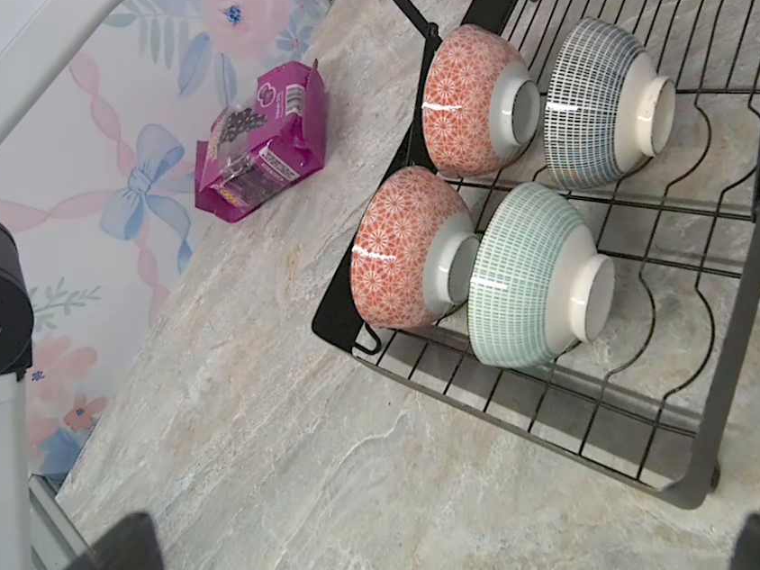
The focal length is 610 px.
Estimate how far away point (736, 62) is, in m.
0.453
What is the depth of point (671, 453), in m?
0.350
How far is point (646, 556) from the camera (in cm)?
33.6
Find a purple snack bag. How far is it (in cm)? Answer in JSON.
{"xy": [266, 144], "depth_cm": 66.0}
